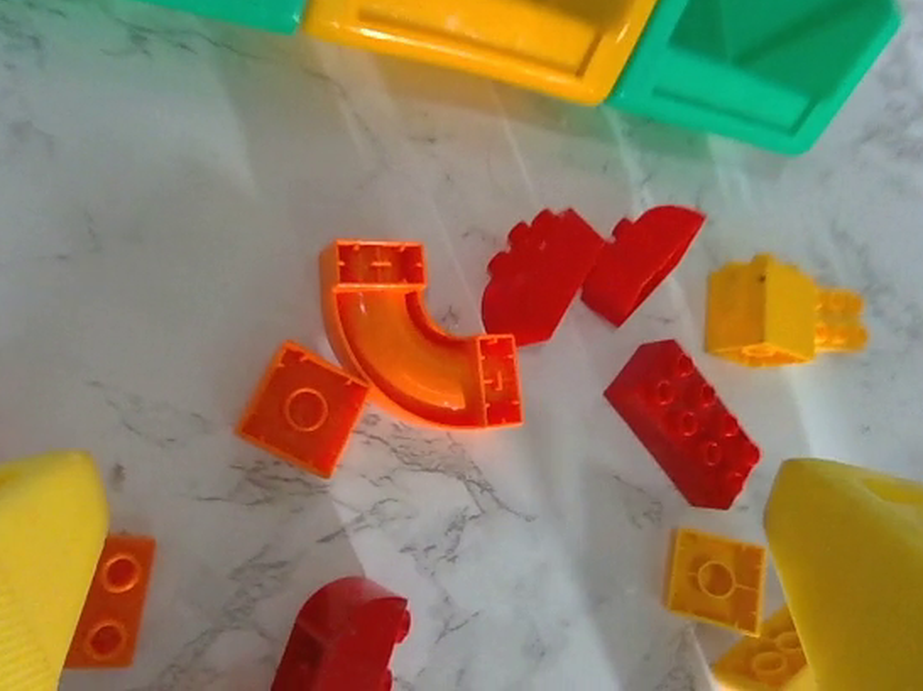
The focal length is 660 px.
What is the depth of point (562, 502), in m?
0.25
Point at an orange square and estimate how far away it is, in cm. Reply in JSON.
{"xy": [301, 406], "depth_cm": 20.0}
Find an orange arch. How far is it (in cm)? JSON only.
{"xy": [406, 337], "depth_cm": 22.3}
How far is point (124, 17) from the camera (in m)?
0.21
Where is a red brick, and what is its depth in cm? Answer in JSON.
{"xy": [338, 642], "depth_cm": 17.3}
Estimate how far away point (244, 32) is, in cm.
23.2
